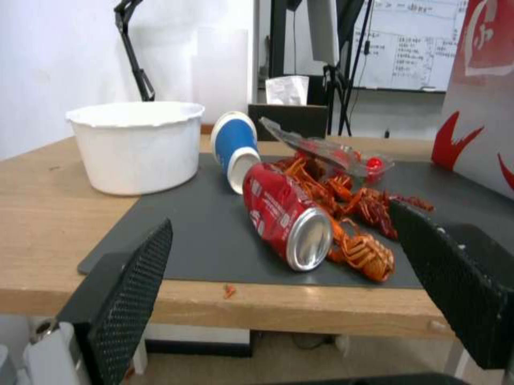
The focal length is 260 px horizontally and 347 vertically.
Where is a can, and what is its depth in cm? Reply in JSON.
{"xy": [286, 218], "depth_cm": 26.8}
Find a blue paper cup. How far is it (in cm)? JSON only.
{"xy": [234, 132], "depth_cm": 45.1}
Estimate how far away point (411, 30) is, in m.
2.42
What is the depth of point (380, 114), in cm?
283.3
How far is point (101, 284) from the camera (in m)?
0.08
